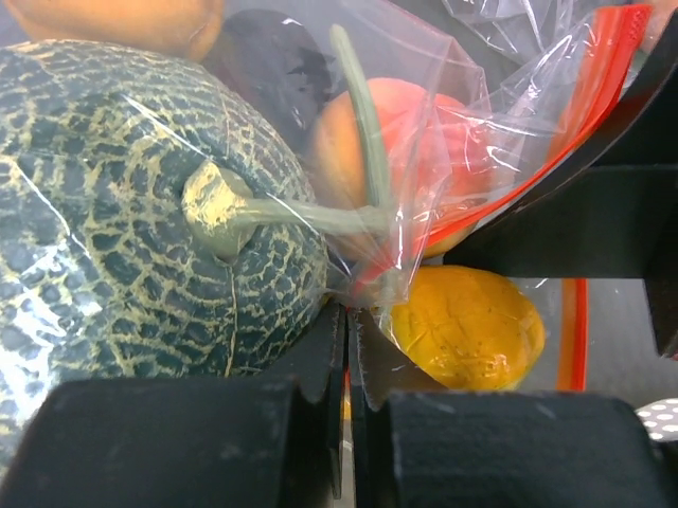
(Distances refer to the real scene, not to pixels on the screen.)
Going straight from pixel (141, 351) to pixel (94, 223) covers 2.6 cm.
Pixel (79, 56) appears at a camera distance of 8.9 cm.
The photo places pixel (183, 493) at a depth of 2.9 cm.
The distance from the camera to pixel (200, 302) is 9.0 cm.
